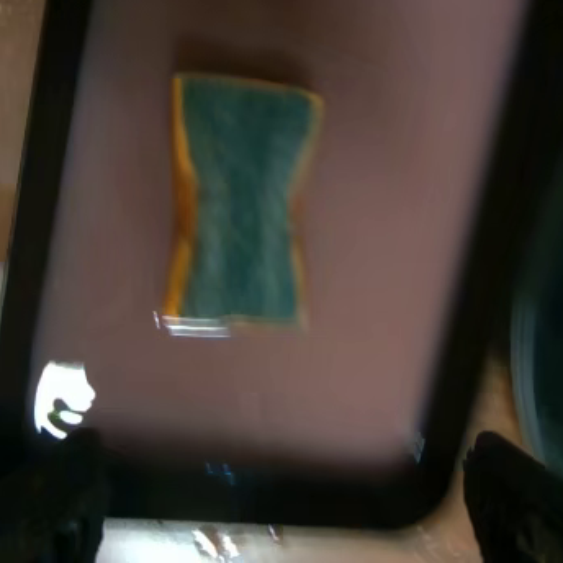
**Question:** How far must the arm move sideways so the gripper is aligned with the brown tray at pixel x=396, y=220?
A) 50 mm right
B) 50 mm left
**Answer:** A

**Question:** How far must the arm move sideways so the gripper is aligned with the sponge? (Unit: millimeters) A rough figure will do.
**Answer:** 16 mm left

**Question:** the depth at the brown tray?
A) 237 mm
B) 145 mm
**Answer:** A

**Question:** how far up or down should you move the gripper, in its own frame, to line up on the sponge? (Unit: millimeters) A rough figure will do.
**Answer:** 9 mm up

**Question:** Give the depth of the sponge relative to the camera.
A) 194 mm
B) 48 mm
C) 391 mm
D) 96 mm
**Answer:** A

